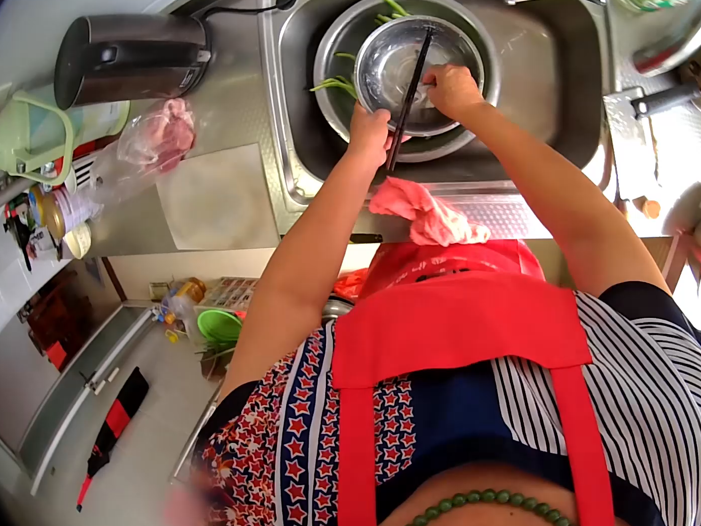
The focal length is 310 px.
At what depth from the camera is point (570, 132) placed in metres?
0.457

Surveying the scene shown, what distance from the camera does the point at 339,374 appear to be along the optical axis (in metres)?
0.229

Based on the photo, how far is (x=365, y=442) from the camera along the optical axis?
170mm

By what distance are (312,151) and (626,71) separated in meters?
0.559

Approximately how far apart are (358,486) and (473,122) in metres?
0.401

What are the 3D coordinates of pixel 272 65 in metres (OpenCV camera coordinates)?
(-0.139, -0.311, 0.415)

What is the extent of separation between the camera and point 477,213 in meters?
0.452

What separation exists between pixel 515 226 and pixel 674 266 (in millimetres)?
461

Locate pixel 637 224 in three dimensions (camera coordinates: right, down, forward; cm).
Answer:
(50.9, -6.7, 37.5)

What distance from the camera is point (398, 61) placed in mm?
448

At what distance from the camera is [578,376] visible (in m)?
0.152

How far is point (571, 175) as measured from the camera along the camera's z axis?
259mm

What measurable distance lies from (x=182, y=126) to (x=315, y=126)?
0.854 feet

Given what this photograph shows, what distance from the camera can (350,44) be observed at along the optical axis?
46.6 centimetres

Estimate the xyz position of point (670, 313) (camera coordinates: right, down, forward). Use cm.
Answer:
(23.6, 4.2, 13.6)

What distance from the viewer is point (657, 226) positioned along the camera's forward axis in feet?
1.221
